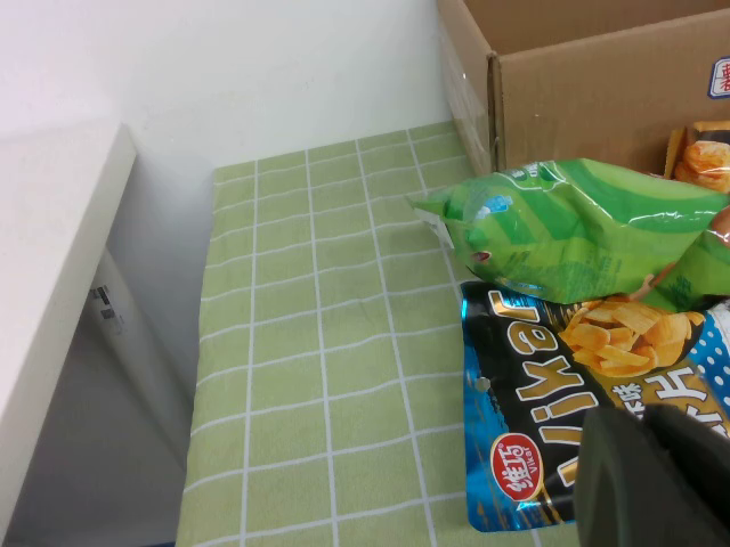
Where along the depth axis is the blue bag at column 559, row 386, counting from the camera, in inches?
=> 12.8 inches
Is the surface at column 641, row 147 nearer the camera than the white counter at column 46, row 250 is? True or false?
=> true
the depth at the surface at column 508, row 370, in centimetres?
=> 33.9 centimetres
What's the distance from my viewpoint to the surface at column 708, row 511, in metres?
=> 0.080 metres
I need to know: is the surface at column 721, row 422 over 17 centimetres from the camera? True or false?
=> true
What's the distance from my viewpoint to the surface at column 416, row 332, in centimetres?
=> 43.7 centimetres
